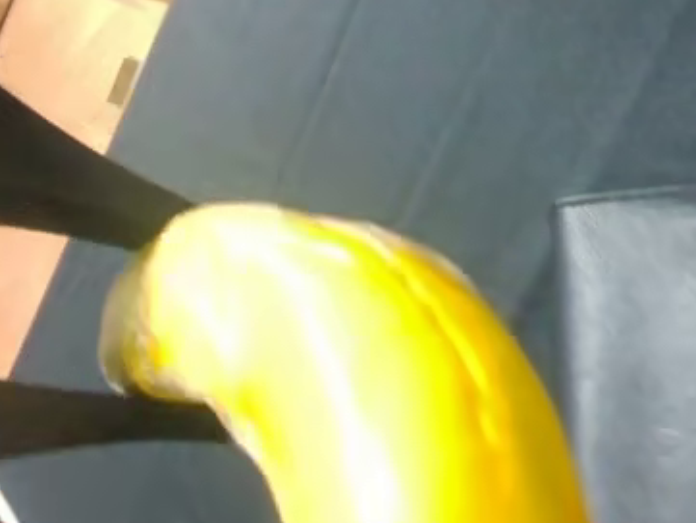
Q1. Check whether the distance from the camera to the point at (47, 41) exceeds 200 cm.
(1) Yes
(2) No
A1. (1) Yes

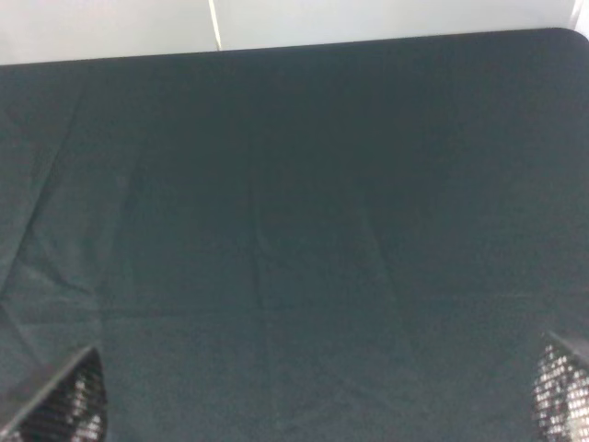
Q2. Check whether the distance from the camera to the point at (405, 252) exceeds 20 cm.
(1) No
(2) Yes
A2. (2) Yes

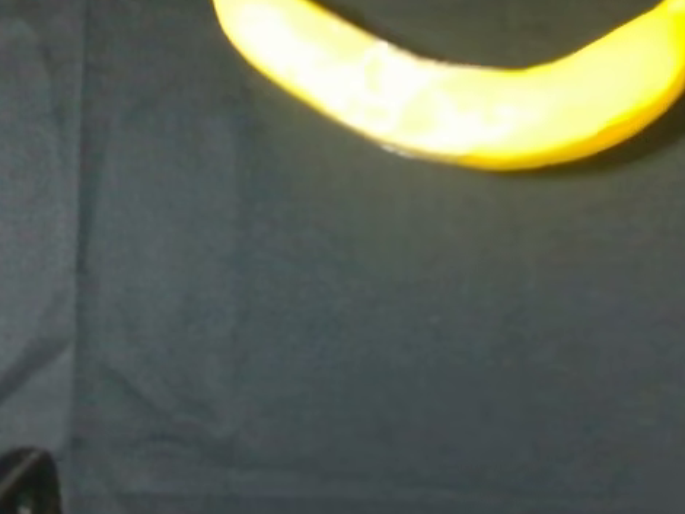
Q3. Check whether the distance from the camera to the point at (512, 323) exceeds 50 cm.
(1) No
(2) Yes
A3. (1) No

